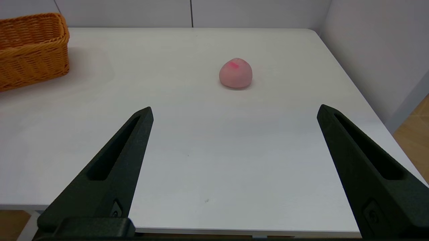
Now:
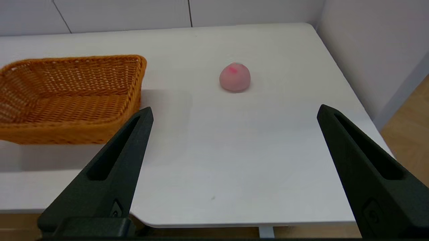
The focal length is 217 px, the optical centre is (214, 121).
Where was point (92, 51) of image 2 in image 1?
[86, 45]
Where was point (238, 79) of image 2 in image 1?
[239, 75]
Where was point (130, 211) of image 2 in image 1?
hidden
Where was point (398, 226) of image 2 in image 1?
on the gripper
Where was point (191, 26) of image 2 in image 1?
[192, 26]
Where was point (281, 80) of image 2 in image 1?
[284, 80]
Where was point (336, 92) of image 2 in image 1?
[343, 95]
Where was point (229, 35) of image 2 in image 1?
[230, 37]
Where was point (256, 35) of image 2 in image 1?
[259, 38]
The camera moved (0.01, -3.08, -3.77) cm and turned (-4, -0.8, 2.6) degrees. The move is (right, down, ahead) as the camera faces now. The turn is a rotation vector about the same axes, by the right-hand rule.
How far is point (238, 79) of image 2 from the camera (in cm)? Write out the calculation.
Match in image 1: (239, 75)
Lens distortion: small
Corrected for the turn = (239, 75) rotated by (4, 0.8, -2.6) degrees = (240, 58)
Parallax in y = 58 − 79 = -21 px
Pixels from centre = 58 − 121 = -63 px
Depth = (focal length × move down − pixels from centre × move ahead) ÷ parallax = (217 × (-3.08) − (-63) × (-3.77)) ÷ (-21) = (-668.36 − 237.51) ÷ (-21) = -905.87 ÷ (-21) = 43.1 cm
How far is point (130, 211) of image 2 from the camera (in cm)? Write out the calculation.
Match in image 1: hidden, so can't triangulate
Estimated depth ≈ 29.3 cm
